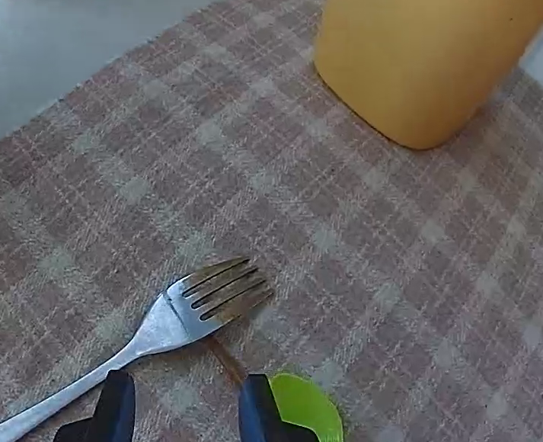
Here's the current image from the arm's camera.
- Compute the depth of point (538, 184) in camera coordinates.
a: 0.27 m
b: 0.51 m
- a
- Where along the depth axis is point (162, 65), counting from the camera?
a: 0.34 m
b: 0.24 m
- b
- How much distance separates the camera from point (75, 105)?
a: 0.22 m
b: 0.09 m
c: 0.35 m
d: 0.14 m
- a
